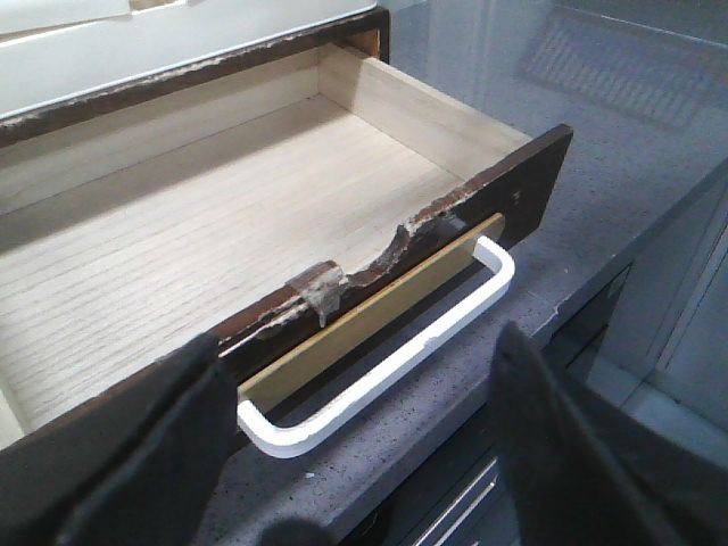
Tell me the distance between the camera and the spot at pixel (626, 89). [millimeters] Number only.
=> 749
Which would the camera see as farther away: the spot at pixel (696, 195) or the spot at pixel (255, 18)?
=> spot at pixel (696, 195)
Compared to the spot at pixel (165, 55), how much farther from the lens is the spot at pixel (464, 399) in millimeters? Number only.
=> 76
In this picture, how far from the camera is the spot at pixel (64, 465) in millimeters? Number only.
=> 67
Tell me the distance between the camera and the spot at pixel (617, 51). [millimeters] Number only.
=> 847
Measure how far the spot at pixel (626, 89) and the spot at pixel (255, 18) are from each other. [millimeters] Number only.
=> 584
